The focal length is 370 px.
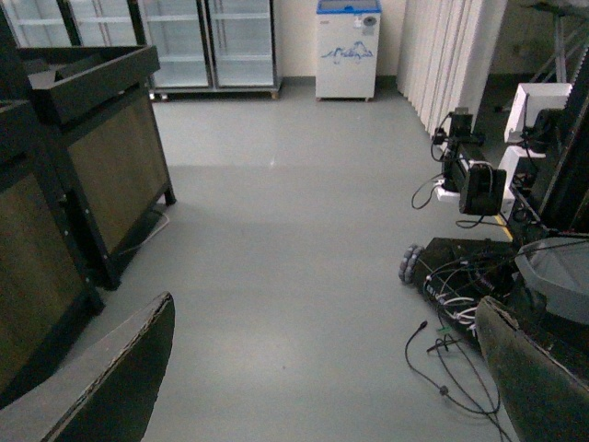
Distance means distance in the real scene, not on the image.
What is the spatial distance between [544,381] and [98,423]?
9.0 cm

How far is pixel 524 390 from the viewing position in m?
0.082

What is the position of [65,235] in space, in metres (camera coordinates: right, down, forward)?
(-0.694, 0.030, 1.100)

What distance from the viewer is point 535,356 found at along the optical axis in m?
0.078

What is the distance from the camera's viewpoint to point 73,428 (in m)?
0.061

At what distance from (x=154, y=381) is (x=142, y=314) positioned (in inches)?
0.66

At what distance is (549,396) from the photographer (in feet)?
0.246

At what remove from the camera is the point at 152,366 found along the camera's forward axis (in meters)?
0.086

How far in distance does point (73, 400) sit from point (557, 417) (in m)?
0.092

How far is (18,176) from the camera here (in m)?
0.946

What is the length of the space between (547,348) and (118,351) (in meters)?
0.090

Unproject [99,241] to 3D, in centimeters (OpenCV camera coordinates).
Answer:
(-66.3, 5.5, 123.8)

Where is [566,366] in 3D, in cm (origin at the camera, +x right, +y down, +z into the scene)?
(5.4, 2.8, 7.2)

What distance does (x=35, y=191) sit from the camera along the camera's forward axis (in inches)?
39.24

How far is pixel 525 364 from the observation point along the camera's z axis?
0.081m

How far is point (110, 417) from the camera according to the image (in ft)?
0.235

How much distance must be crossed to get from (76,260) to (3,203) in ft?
0.974
